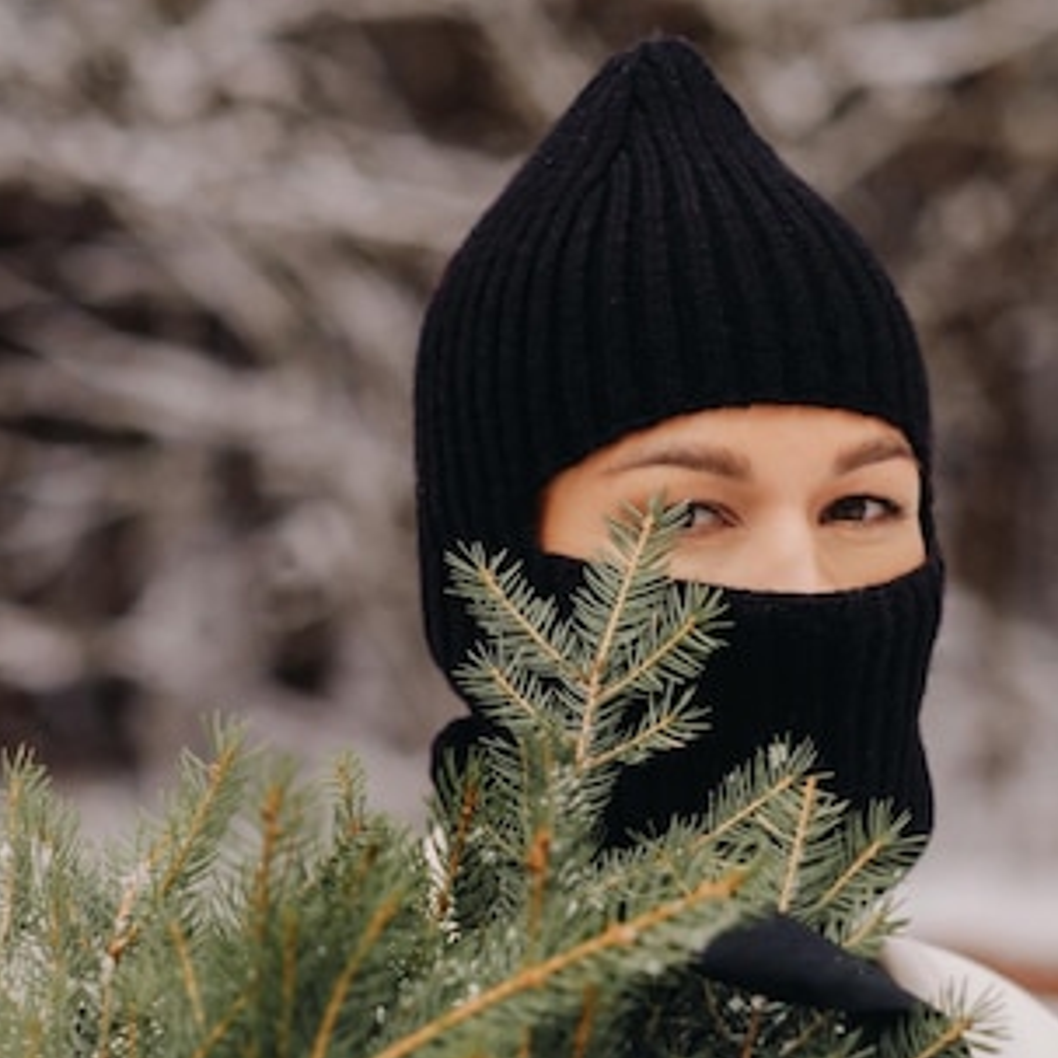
1. Not the length, the width: how wide is the ribbed knit hat at [640, 305] (inches)? Return JSON.
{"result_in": 7.7}
2. what is distance of the woman at [836, 640] to the camera
In inches, please. Return JSON.
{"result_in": 44.1}
3. Please give distance of the ribbed knit hat at [640, 305] from the woman at [836, 640]. In inches, please. Return JSON.
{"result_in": 6.0}
